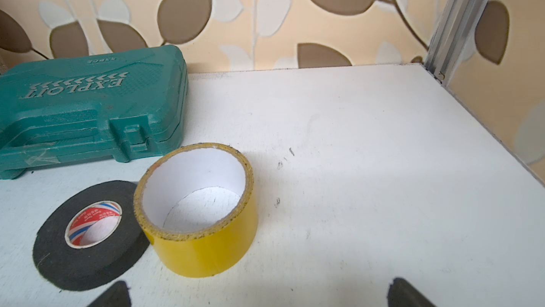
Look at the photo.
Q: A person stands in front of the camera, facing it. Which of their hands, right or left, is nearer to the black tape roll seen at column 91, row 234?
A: right
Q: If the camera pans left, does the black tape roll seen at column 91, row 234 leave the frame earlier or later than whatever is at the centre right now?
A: later
